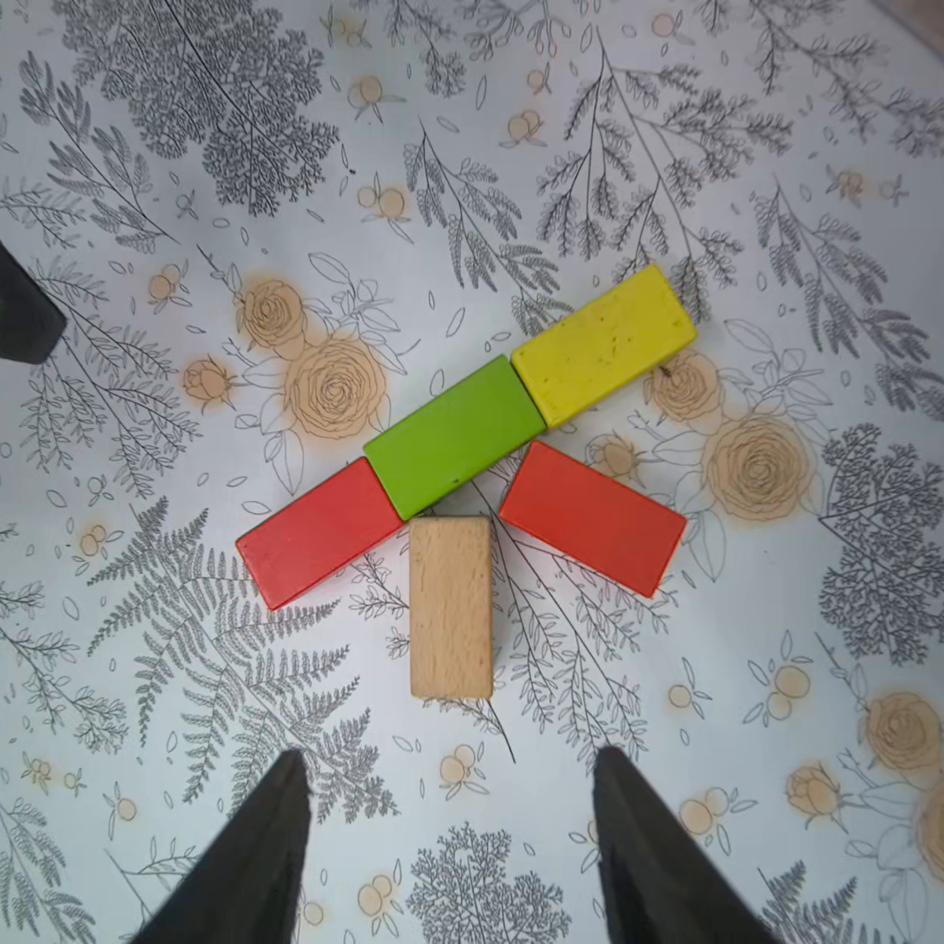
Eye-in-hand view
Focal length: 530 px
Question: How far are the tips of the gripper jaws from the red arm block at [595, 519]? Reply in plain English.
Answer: Roughly 11.0 cm.

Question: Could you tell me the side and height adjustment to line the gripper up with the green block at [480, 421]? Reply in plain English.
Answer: Adjust 1.2 cm to the right and 2.0 cm up.

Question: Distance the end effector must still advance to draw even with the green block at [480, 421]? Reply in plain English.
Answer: 11.4 cm more.

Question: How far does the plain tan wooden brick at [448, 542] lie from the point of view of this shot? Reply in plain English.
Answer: The depth is 18.8 cm.

